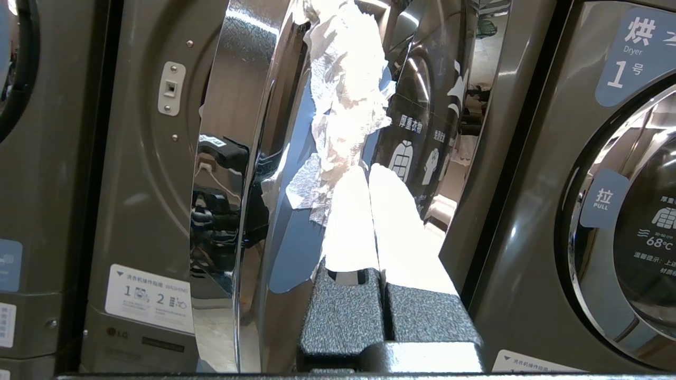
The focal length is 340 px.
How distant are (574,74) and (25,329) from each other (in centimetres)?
103.4

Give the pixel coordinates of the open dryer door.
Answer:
(254, 158)

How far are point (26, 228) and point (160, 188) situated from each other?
24.1 centimetres

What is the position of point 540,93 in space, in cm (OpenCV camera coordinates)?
(34.3, -16.6, 58.9)

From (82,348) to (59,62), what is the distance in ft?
1.665

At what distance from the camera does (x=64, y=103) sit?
0.561 meters

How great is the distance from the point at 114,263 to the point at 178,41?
0.384 m

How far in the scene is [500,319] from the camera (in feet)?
2.028

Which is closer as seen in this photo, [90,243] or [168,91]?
[168,91]

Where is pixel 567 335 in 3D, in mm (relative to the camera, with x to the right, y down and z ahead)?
(404, 258, 608)

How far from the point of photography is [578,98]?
55.1 cm

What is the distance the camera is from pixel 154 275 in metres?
0.585

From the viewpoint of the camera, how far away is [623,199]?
21.83 inches

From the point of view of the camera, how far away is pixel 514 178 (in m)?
0.601

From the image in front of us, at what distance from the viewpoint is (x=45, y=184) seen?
57.4 centimetres

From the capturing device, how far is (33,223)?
0.578m
